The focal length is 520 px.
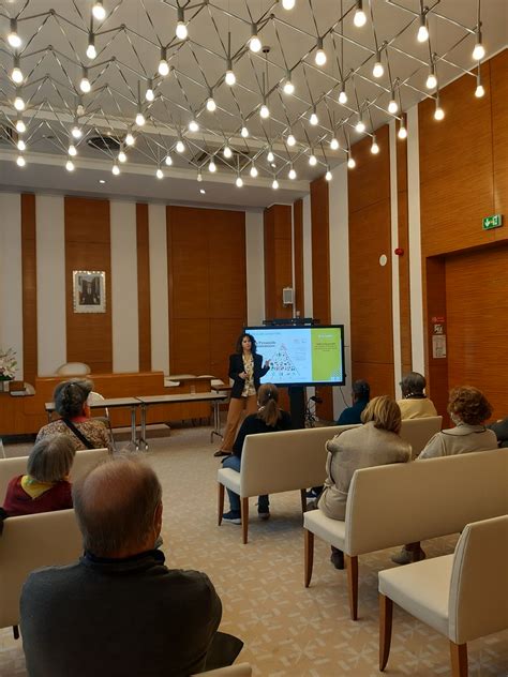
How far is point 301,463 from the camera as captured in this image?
366 centimetres

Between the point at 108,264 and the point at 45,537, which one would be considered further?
the point at 108,264

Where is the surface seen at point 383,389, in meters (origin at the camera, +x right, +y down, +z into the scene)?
(1.74, 0.68, 6.93)

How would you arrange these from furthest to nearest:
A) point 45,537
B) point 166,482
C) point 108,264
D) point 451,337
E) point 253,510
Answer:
point 108,264 > point 451,337 > point 166,482 > point 253,510 > point 45,537

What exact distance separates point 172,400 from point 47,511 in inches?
170

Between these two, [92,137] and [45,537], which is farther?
[92,137]

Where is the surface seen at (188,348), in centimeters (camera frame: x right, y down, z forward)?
(-125, 19, 975)

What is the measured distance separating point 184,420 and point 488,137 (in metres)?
5.64

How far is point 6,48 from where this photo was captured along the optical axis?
4.52 meters

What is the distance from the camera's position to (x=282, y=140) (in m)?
7.19

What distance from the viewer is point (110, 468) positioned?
123cm

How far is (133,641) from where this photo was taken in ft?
3.54

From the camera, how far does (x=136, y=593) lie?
1101 millimetres

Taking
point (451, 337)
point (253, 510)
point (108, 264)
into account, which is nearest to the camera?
point (253, 510)

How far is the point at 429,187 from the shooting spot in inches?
237

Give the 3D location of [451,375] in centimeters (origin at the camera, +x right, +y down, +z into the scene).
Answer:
(236, 44, 615)

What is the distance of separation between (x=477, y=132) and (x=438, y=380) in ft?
9.06

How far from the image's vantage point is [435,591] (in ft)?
6.58

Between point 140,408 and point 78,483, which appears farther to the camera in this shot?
point 140,408

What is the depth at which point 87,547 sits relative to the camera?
3.84 feet

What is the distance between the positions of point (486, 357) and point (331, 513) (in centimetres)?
360

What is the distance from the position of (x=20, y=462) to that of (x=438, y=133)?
5419 millimetres

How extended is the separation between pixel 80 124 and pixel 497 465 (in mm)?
5900
